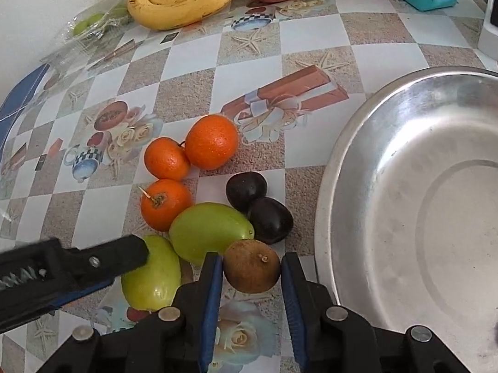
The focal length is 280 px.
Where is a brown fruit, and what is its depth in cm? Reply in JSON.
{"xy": [252, 266], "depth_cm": 11.8}
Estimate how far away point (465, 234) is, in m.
0.14
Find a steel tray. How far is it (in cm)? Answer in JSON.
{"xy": [347, 167], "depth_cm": 14.9}
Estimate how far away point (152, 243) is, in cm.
16.8
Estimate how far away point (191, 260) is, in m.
0.16
